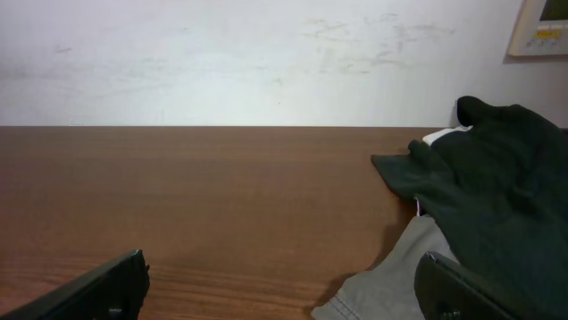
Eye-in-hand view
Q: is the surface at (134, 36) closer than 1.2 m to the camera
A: yep
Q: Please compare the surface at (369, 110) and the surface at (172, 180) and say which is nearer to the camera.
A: The surface at (172, 180), it seems.
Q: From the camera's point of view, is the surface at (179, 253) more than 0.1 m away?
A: yep
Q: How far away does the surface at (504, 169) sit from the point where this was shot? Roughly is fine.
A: Somewhere near 0.41 m.
